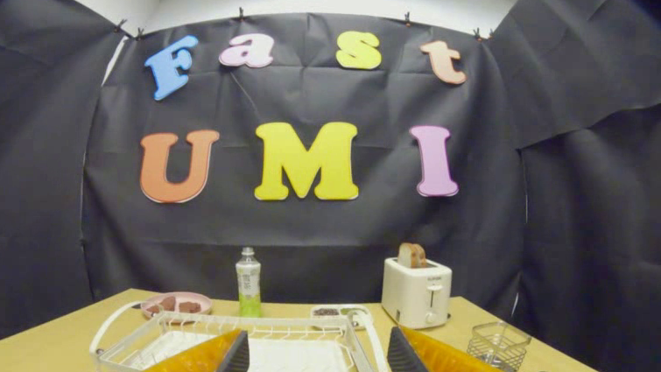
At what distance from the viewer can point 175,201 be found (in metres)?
0.869

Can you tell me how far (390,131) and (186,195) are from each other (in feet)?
2.467

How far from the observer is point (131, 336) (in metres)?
0.328

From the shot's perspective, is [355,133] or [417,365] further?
[355,133]

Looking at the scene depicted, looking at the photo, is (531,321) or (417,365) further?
(531,321)

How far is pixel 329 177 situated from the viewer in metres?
0.936

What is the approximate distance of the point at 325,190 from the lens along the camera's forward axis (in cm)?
92.7

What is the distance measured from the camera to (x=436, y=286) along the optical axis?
0.562 metres

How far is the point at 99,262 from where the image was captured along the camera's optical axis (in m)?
0.785

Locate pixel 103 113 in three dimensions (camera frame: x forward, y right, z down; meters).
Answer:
(0.882, -0.967, -0.413)

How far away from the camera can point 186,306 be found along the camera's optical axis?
2.062 feet

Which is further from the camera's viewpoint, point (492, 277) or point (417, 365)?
point (492, 277)

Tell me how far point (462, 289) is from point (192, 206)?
1.010 meters

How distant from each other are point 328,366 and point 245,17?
1458 millimetres

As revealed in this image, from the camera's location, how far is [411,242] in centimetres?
90.8

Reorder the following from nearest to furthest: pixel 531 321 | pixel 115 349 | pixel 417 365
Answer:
1. pixel 417 365
2. pixel 115 349
3. pixel 531 321

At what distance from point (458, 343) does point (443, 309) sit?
11.9 cm

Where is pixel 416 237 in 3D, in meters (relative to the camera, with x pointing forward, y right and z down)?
(0.912, 0.293, 0.194)

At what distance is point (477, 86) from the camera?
1004 mm

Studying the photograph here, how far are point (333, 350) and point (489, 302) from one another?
0.753 m

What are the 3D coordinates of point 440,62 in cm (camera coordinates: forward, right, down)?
(102.9, 46.7, -62.2)

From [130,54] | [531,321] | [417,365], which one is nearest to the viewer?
[417,365]

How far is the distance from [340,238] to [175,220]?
0.568 metres
